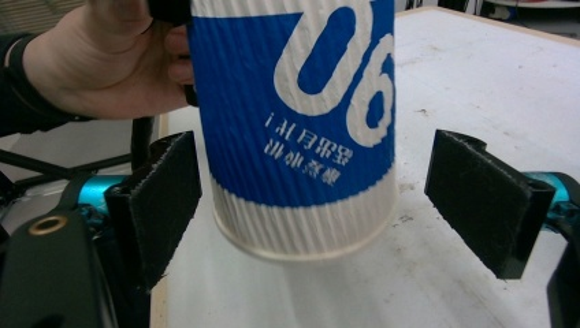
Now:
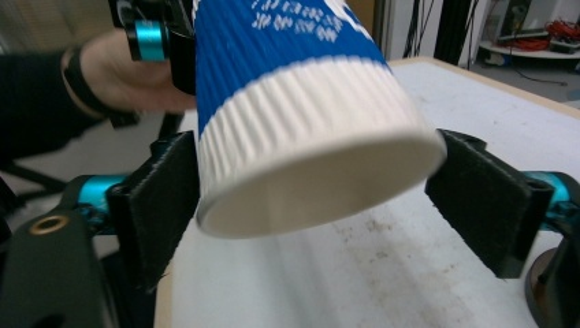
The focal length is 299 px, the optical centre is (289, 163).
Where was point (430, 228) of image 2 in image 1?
hidden
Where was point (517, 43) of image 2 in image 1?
out of view
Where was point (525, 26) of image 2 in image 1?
out of view
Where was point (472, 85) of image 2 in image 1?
[489, 30]
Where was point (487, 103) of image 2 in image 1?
[508, 47]
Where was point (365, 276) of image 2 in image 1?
[389, 244]
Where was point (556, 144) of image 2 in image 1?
out of view
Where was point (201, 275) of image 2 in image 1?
[200, 253]
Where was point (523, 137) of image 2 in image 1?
[555, 80]
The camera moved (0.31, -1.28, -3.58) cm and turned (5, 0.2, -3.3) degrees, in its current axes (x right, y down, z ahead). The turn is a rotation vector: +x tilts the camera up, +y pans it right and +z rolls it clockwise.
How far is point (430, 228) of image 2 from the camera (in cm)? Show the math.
Match in image 1: hidden, so can't triangulate
Depth by eye ≈ 25.2 cm
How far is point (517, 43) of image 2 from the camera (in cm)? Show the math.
Match in image 1: out of view, so can't triangulate
Depth by eye ≈ 260.6 cm
